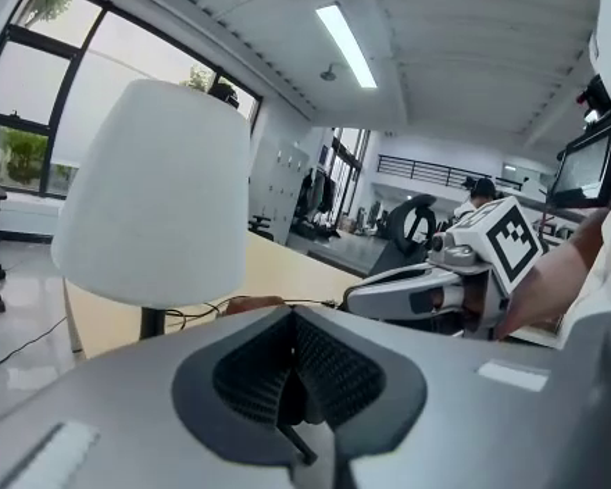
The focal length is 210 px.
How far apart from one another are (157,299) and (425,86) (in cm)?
325.4

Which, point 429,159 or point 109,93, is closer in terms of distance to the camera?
point 109,93

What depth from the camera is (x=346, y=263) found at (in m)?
3.651

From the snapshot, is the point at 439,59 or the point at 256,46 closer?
the point at 439,59

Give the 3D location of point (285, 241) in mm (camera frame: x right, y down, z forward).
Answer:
(-367, -59, 3846)

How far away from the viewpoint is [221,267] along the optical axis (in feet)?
0.567

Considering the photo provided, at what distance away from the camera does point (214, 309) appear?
0.462 metres

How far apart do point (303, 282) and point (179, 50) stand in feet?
9.974

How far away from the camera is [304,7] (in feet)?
4.018

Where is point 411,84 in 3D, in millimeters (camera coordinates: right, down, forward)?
(1444, -2000, 2077)

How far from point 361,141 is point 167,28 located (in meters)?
4.850

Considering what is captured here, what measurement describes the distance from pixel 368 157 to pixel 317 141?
5.670 feet

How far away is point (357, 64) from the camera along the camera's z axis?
1.581m

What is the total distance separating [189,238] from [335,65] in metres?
3.099

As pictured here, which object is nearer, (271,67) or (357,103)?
(271,67)

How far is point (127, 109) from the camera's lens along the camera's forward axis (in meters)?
0.108

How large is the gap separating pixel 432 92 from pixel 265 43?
2318mm

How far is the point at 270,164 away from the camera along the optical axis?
289.6 cm

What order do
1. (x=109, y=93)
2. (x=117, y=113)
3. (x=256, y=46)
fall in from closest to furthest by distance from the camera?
(x=117, y=113) → (x=109, y=93) → (x=256, y=46)

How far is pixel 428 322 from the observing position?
189mm

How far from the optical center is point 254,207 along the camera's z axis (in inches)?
120.35

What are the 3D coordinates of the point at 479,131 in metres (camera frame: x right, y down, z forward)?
(2.849, -1.645, 2.523)

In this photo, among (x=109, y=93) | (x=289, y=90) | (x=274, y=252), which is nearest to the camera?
(x=274, y=252)
